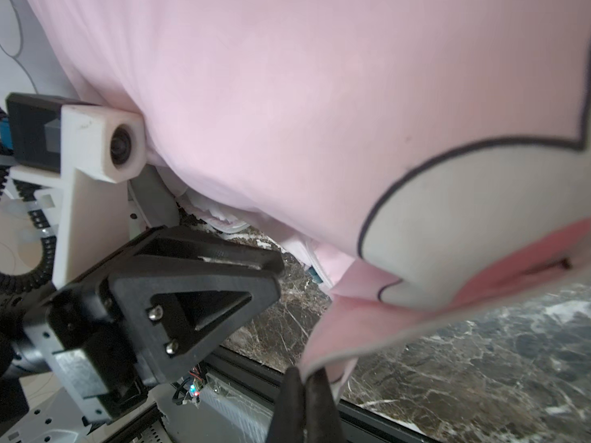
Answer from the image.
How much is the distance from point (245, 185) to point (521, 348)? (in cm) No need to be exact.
17 centimeters

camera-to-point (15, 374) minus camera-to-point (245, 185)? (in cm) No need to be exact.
8 centimeters

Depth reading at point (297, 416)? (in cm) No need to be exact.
7 centimeters

